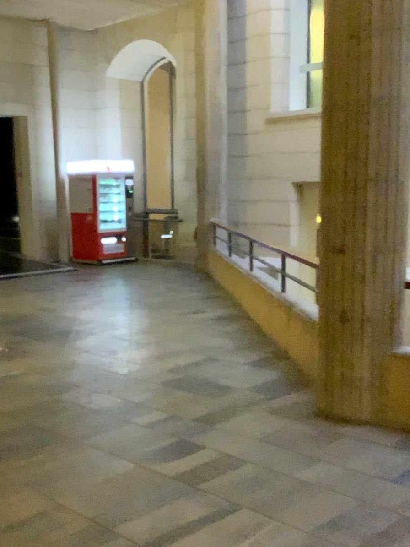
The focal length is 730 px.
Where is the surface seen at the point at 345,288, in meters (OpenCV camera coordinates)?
(0.88, 0.10, 4.67)

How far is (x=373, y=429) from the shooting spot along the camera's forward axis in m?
4.60

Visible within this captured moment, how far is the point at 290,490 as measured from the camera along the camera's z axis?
3673 millimetres

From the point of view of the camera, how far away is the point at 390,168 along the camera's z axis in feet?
14.8

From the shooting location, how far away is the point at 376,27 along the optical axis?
176 inches

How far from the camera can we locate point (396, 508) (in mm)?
3478

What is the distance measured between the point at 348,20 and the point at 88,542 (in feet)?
10.7

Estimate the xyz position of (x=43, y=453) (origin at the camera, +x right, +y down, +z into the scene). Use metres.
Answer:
(-0.93, 1.04, 4.17)

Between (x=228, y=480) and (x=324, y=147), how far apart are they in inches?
82.8

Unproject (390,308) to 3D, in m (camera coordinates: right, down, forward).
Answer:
(1.15, 0.22, 4.64)

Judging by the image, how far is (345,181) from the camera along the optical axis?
4568mm

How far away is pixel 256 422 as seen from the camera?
4.70 m

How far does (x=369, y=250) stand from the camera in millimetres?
4619

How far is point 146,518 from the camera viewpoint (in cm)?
336
